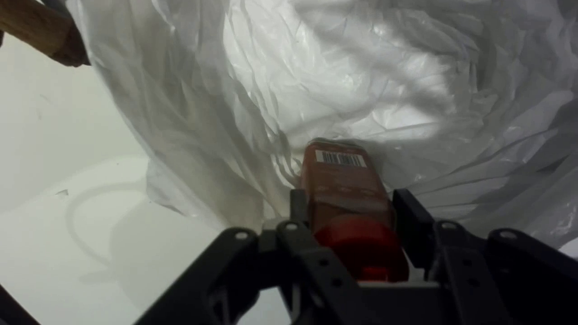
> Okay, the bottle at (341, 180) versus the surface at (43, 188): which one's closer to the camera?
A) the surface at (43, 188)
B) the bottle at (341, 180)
B
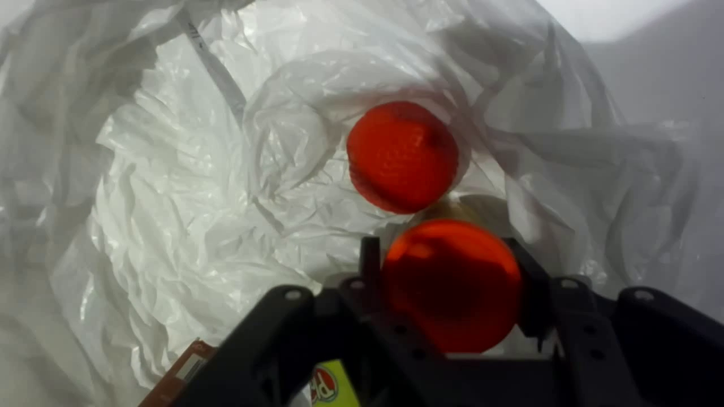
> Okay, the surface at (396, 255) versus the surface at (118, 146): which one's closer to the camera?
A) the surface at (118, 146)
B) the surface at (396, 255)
B
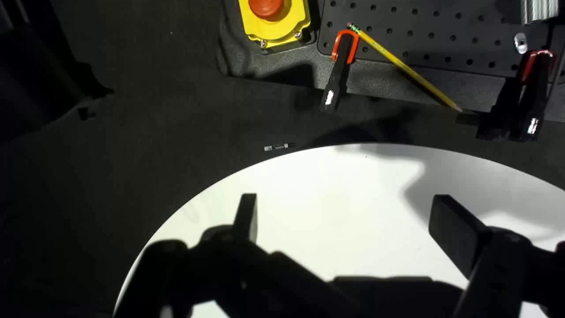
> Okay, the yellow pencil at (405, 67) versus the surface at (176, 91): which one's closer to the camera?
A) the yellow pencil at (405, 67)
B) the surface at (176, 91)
A
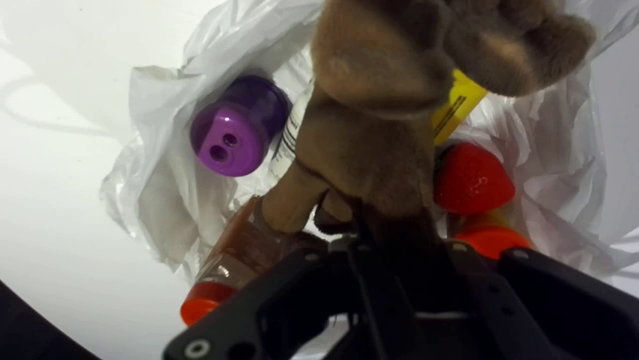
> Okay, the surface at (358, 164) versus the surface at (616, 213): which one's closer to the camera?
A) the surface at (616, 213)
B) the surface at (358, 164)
B
